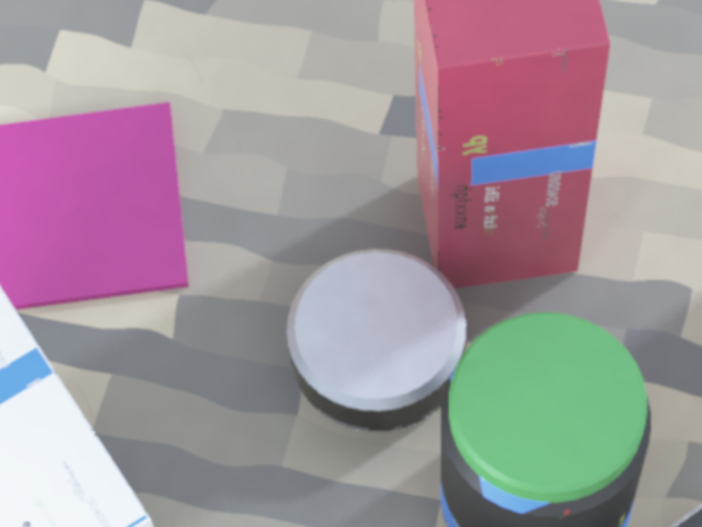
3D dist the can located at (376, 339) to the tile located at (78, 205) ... 182 millimeters
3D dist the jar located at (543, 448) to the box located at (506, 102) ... 145 millimeters
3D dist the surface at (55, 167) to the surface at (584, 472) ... 352 millimeters
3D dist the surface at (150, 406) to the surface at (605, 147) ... 268 millimeters
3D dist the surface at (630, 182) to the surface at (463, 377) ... 219 millimeters
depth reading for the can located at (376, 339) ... 890 millimeters
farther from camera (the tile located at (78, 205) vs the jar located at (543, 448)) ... the tile
